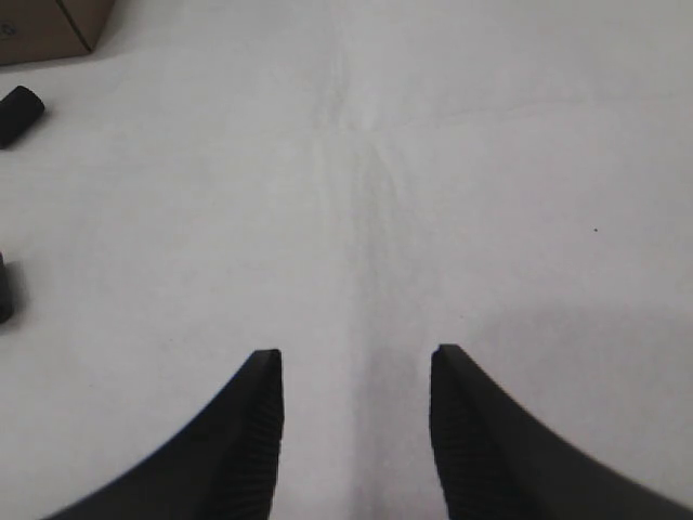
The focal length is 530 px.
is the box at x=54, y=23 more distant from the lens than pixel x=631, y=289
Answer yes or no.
yes
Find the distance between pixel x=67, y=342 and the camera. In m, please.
around 0.219 meters
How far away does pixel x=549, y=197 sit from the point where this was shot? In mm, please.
around 238 millimeters
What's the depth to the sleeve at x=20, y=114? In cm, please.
around 29.3 centimeters
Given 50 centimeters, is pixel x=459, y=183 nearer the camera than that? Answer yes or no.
yes
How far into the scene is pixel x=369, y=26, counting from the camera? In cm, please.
around 33.3 centimeters
